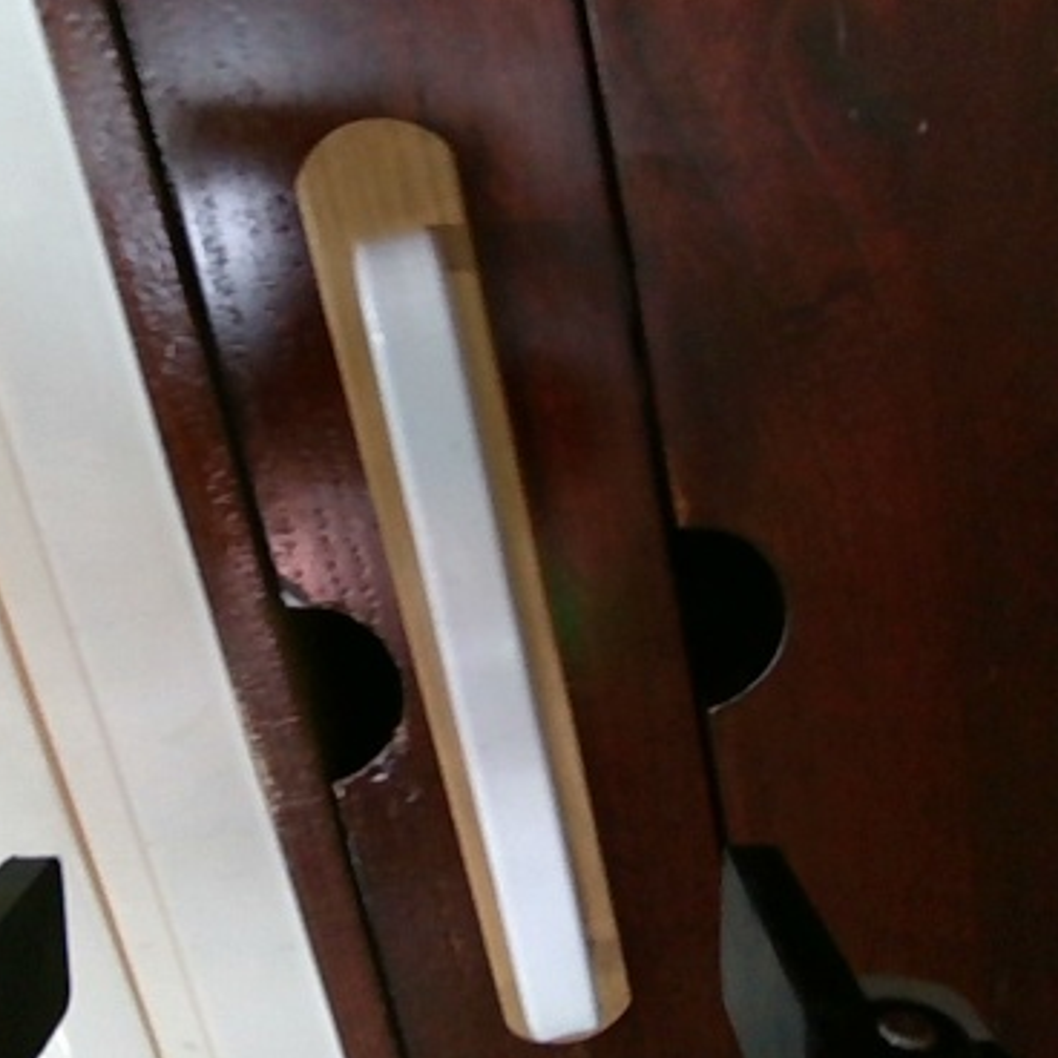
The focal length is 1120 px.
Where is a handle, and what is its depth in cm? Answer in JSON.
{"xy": [467, 613], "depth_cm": 19.4}
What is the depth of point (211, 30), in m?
0.20
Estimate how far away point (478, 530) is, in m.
0.19
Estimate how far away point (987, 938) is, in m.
0.26
